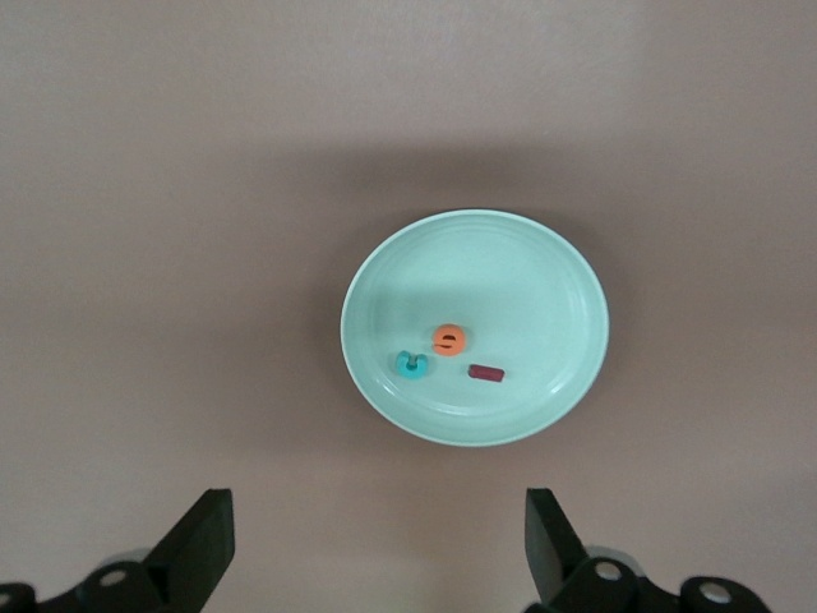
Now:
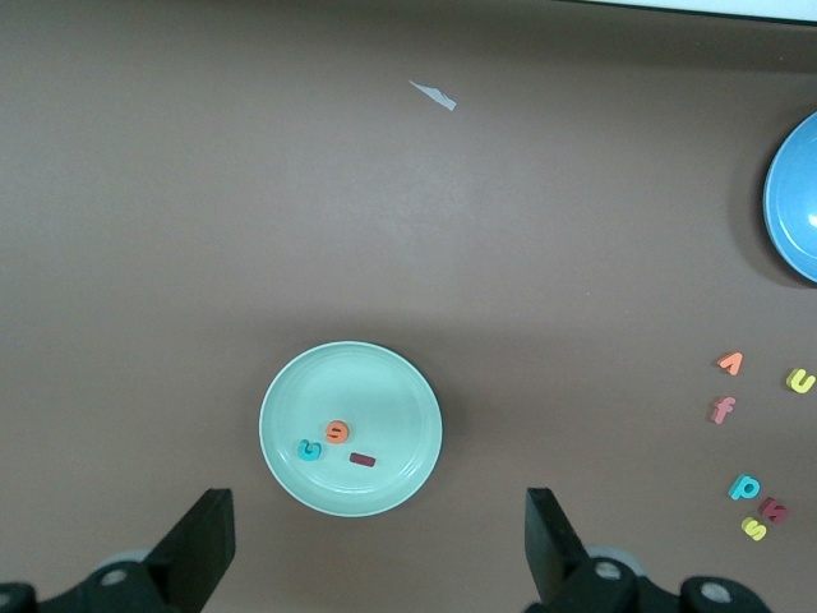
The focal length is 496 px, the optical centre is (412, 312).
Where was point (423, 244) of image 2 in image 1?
[583, 27]
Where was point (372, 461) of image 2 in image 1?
[500, 375]
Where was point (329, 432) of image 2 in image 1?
[439, 341]
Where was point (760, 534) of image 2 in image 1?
out of view
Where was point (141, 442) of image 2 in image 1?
[188, 365]
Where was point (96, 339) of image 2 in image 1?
[94, 234]
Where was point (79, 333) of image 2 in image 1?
[69, 229]
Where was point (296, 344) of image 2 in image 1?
[380, 218]
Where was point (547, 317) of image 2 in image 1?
[791, 141]
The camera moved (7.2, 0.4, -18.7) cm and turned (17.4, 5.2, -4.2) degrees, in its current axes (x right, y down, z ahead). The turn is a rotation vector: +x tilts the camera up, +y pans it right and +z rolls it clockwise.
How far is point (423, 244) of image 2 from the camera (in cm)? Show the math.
Same point in image 1: (583, 27)
Lens distortion: small
Without the rotation = (583, 27) rotated by (-17.4, -5.2, 4.2) degrees = (531, 216)
Shift in x = 531 - 423 = 108 px
Pixels from centre = 531 - 412 = 119 px
Depth = (focal length × move right - pixels from centre × move ahead) / shift = (496 × 7.2 - 119 × (-18.7)) / 108 = (3571.2 - (-2225.3)) / 108 = 5796.5 / 108 = 53.7 cm
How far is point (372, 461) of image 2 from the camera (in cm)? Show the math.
Same point in image 1: (500, 375)
Lens distortion: small
Without the rotation = (500, 375) rotated by (-17.4, -5.2, 4.2) degrees = (449, 543)
Shift in y = 543 - 461 = 82 px
Pixels from centre = 543 - 312 = 231 px
Depth = (focal length × move down - pixels from centre × move ahead) / shift = (496 × 0.4 - 231 × (-18.7)) / 82 = (198.4 - (-4319.7)) / 82 = 4518.1 / 82 = 55.1 cm
